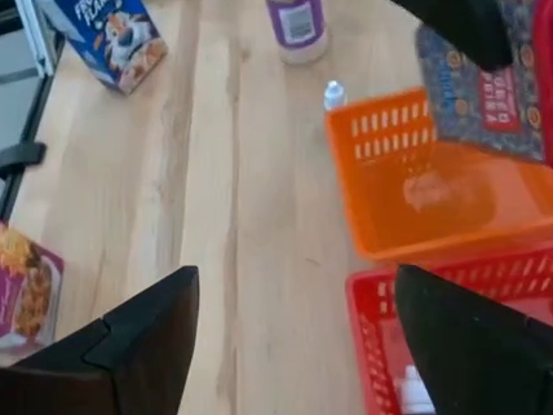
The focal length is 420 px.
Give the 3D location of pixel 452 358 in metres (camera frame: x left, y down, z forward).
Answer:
(-0.034, 0.029, 0.082)

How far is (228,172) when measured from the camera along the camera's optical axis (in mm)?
357

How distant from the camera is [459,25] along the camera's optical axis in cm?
16.7

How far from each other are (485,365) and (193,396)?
243mm

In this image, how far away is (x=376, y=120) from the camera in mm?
293

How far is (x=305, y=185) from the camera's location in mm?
333

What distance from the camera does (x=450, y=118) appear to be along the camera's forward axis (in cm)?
20.7

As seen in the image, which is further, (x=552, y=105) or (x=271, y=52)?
(x=271, y=52)

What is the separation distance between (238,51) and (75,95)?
0.631 feet

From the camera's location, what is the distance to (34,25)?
477 mm

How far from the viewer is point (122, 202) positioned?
369 millimetres

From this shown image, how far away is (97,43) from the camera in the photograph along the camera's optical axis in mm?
384

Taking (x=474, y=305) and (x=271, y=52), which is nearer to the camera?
(x=474, y=305)

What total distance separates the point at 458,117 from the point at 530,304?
129mm

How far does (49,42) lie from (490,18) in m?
0.504

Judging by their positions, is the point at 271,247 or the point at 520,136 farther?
the point at 271,247

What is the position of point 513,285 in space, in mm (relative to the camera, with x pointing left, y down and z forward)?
(-133, 44, 241)
